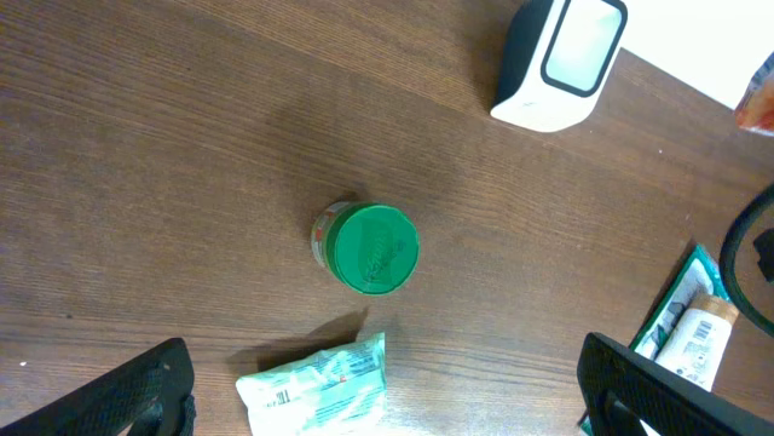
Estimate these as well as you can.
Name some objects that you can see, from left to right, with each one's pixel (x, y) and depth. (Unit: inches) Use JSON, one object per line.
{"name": "white teal plastic packet", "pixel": [340, 390], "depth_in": 12.9}
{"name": "jar with green lid", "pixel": [370, 247], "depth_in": 11.0}
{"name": "white black digital device", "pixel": [559, 56], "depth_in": 13.7}
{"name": "white tube", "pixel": [693, 351], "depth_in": 19.6}
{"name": "green white package", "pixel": [700, 274], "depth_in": 21.4}

